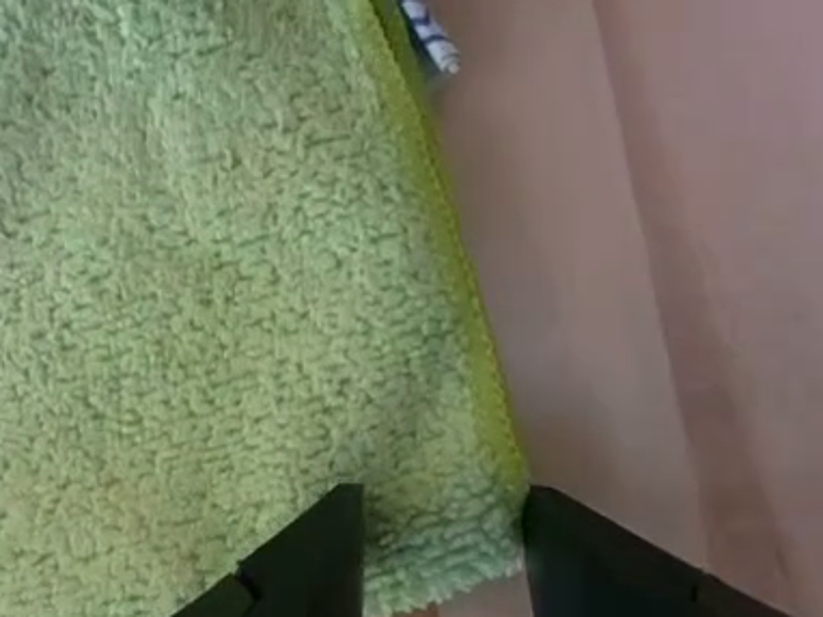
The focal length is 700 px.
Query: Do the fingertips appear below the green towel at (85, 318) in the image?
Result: Yes
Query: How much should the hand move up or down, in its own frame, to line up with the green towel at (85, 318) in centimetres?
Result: Up by 2.7 centimeters
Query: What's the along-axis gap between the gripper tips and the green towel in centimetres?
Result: About 1.9 centimeters
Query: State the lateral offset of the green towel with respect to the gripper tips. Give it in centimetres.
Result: Left by 6.1 centimeters
